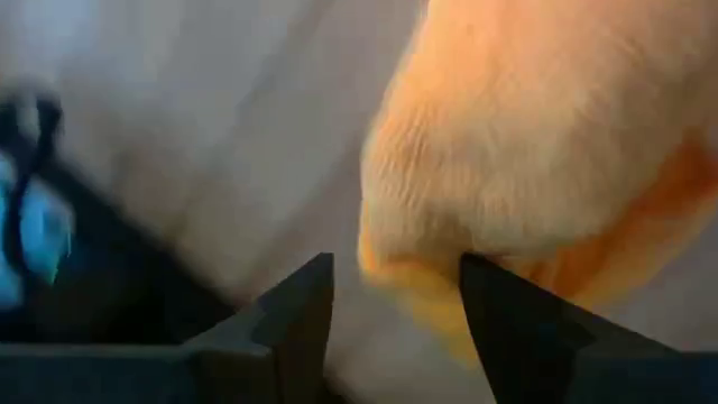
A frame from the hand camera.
viewer distance to the spot at pixel [653, 309] (centimetres)	16.0
far object the spot at pixel [683, 242] vs the spot at pixel [404, 157]	spot at pixel [683, 242]
the spot at pixel [401, 315] ↔ the spot at pixel [653, 309] distance (centimetres)	11.4
depth reading for the spot at pixel [460, 241] (centimetres)	9.9
distance between the spot at pixel [291, 323] and the spot at pixel [404, 157] (centimetres)	4.9
